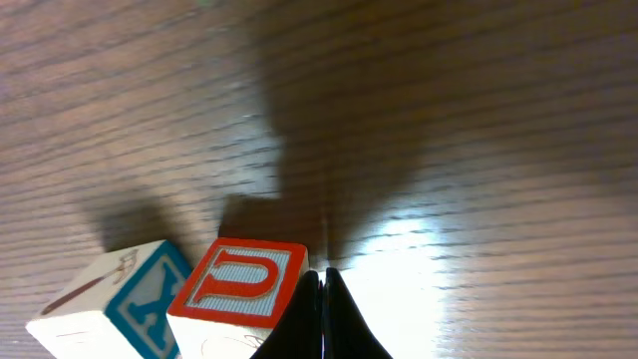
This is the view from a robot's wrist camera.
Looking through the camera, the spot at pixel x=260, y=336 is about 77 mm away.
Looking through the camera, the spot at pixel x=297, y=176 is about 87 mm away.
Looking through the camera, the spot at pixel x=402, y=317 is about 107 mm away.
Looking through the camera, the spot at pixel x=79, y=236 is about 114 mm away.
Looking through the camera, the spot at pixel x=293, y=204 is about 92 mm away.
